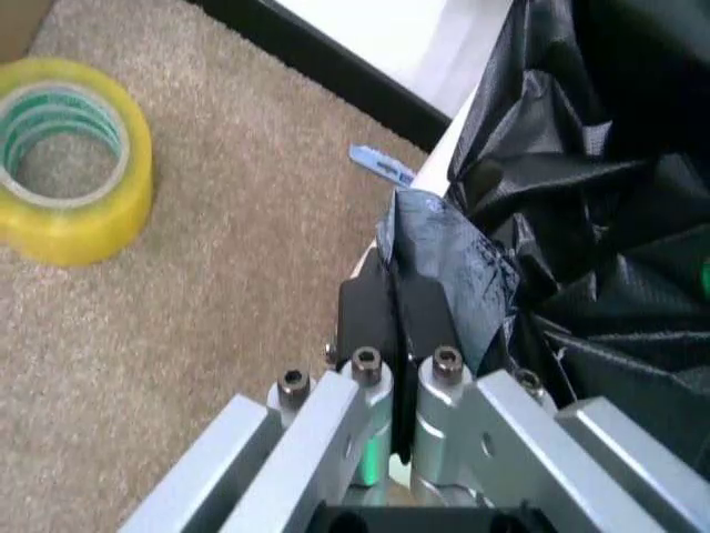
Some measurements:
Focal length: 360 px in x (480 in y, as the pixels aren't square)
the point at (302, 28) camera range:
42.2 cm
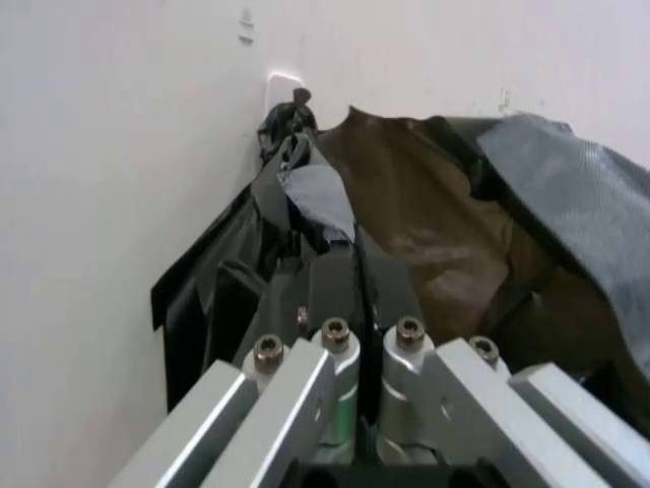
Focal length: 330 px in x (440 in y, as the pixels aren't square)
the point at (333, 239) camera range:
13.2 cm
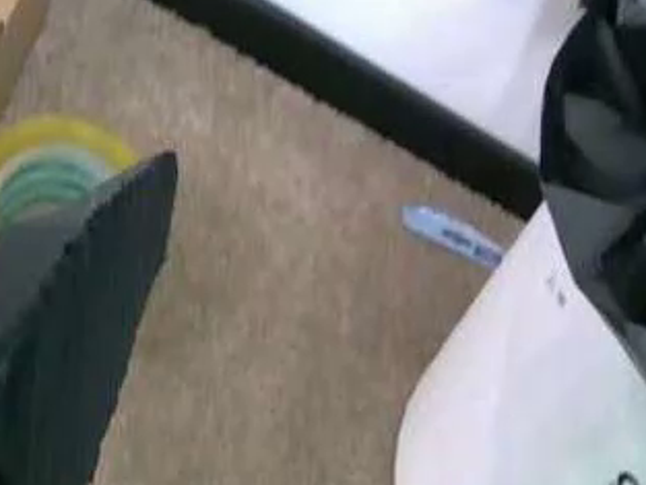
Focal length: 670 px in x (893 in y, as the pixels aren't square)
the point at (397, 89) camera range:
59.5 cm
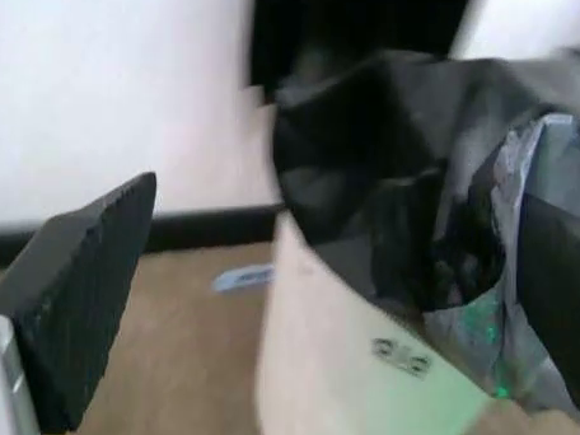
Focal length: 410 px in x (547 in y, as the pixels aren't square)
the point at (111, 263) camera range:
9.8 cm
